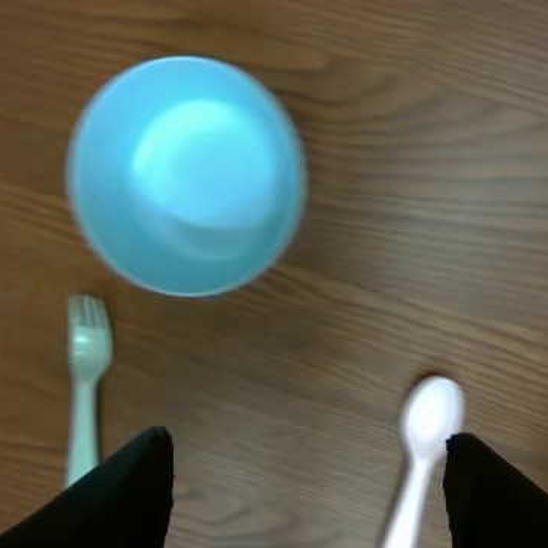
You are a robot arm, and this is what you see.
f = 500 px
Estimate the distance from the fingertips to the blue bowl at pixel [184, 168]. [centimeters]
About 23.6 cm.
